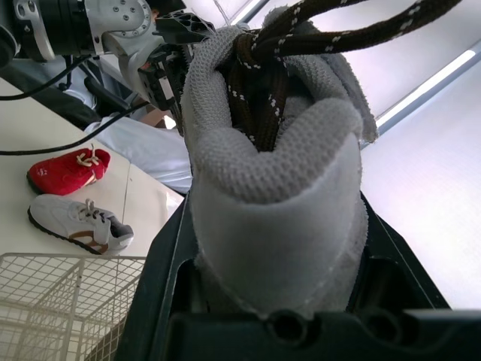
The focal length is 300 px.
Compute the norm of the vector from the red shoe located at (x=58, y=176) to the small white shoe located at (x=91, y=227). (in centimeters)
11.3 centimeters.
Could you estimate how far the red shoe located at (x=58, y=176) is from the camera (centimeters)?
50.1 centimeters.
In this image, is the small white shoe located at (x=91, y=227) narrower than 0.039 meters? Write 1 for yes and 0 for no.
0
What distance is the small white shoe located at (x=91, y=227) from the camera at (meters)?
0.470 meters.
